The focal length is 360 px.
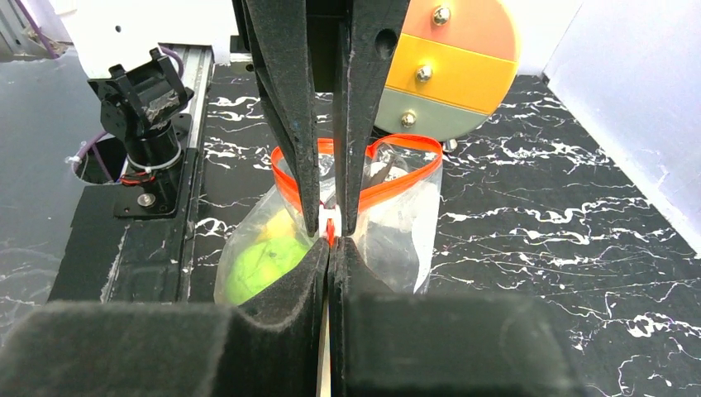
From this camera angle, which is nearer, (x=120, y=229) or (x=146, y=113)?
(x=146, y=113)

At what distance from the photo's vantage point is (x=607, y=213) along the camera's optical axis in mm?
550

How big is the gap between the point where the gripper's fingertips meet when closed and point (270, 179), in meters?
0.36

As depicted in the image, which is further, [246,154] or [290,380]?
[246,154]

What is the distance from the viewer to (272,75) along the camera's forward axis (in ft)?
0.42

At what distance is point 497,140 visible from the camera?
0.63m

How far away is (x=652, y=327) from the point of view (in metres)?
0.43

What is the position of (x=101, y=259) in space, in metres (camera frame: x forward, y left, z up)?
(0.386, 0.272, -0.062)

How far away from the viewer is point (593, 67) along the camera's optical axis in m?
0.71

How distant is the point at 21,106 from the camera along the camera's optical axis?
52.0 cm

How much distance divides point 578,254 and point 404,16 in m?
0.49

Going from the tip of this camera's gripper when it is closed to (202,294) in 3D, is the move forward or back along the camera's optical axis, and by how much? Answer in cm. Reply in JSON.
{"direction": "forward", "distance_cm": 22.9}

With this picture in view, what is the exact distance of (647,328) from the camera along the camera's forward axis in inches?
16.87

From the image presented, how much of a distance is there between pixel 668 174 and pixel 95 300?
826 mm

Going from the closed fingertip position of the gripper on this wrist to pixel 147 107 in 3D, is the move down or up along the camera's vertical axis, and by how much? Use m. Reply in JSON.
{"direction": "up", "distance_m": 0.117}

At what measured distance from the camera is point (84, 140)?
49.5 cm

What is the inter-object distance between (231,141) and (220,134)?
0.02 meters

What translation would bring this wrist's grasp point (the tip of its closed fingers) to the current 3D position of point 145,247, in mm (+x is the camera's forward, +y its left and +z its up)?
(256, 225, -35)

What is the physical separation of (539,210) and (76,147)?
664mm

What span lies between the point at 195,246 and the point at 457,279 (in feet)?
1.03

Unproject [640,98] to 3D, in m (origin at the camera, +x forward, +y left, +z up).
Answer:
(0.624, -0.509, 0.182)

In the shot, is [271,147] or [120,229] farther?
[271,147]

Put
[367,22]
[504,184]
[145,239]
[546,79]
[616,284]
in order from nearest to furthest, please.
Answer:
[367,22]
[145,239]
[616,284]
[504,184]
[546,79]

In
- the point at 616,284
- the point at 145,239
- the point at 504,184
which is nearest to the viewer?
the point at 145,239

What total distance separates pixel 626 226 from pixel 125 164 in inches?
28.28

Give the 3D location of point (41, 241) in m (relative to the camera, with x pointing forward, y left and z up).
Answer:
(0.390, 0.341, -0.044)

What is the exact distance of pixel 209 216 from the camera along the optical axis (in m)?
0.44
